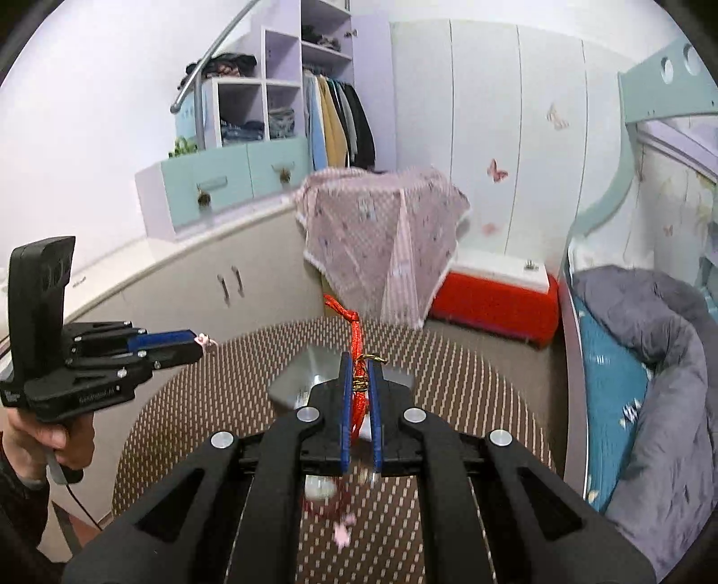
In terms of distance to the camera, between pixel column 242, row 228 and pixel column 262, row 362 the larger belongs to pixel column 242, row 228.
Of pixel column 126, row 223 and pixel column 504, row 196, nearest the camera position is pixel column 126, row 223.
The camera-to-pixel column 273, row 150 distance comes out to 102 centimeters.
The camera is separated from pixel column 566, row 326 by 101 centimeters.
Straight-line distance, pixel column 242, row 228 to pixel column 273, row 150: 39 centimeters.
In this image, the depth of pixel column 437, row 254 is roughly 130 centimeters.
